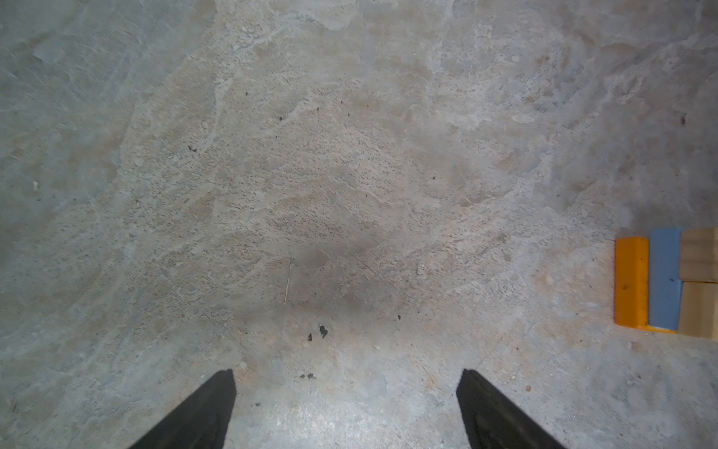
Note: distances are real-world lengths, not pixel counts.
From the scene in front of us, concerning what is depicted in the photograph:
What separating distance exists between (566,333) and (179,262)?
260 mm

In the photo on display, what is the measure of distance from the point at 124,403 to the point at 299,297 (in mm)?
112

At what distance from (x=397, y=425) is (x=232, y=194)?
0.563 ft

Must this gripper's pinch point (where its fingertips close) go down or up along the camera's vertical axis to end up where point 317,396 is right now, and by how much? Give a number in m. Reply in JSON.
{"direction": "down", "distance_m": 0.039}

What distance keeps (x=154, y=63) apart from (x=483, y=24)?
23.4 centimetres

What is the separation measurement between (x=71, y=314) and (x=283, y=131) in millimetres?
160

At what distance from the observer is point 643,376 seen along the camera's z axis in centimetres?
17.7

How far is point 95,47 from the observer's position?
0.160 meters

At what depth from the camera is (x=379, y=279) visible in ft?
0.540

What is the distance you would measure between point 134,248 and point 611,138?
343 millimetres

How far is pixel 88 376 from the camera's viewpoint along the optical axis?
5.62 inches

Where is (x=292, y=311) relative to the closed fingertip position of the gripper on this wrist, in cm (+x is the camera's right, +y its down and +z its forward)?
(-3.3, -0.9, 6.3)

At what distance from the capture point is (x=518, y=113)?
18.7 cm

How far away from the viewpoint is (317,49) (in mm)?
175

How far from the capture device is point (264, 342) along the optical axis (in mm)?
154

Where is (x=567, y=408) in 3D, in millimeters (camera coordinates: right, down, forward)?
(150, 106, 169)

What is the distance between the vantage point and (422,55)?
0.183m

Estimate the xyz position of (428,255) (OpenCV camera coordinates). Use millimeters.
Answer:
(55, 11, 170)

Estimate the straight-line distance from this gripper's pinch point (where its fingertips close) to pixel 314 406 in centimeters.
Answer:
7.7

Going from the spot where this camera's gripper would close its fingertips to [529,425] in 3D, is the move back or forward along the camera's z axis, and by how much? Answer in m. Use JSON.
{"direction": "back", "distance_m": 0.028}

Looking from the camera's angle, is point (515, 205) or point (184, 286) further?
point (515, 205)

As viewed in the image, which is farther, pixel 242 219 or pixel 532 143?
pixel 532 143

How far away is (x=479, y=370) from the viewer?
6.52 inches

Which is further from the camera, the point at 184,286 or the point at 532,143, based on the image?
the point at 532,143

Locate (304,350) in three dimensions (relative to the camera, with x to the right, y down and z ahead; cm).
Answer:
(-2.7, 6.4, 15.6)
